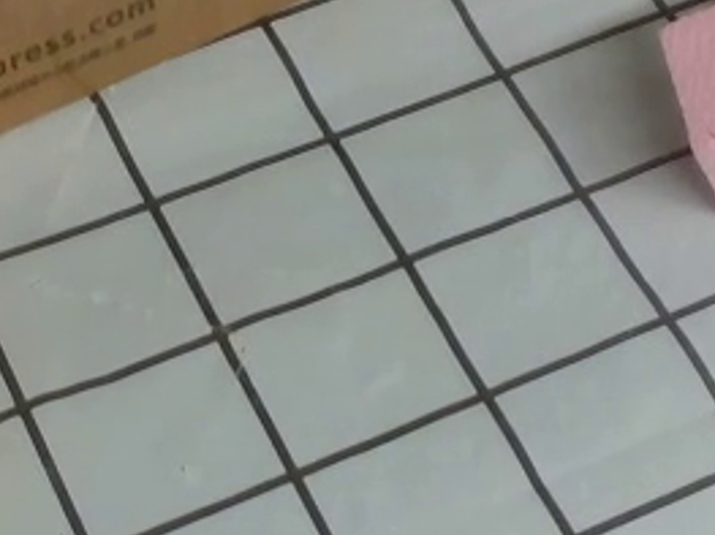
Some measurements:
What is the distance between the camera and the spot at (477, 156), in cm?
=> Around 41.1 cm.
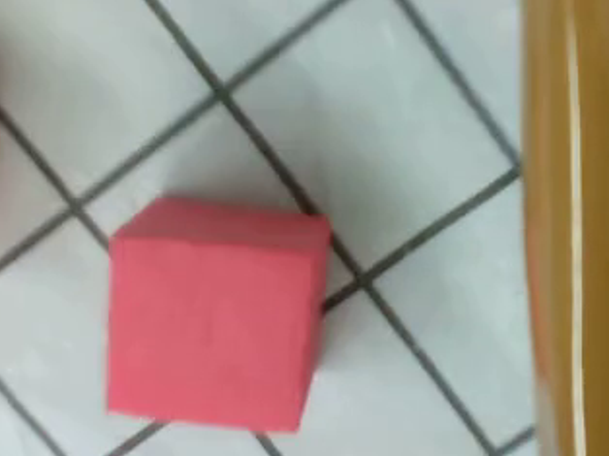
What is the distance between the camera and the spot at (198, 441), in cm?
=> Around 26.8 cm.
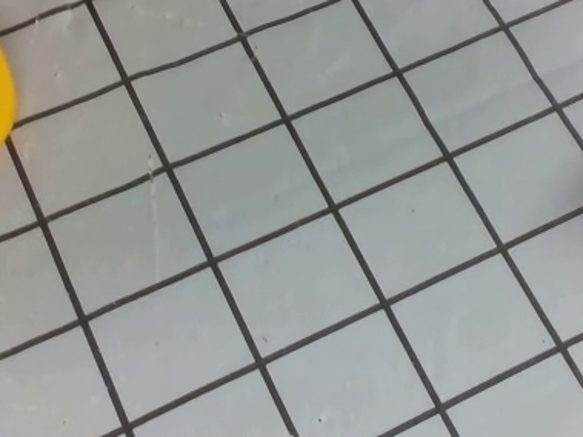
What is the distance between the camera and the spot at (563, 259), in cm?
=> Around 33.3 cm.
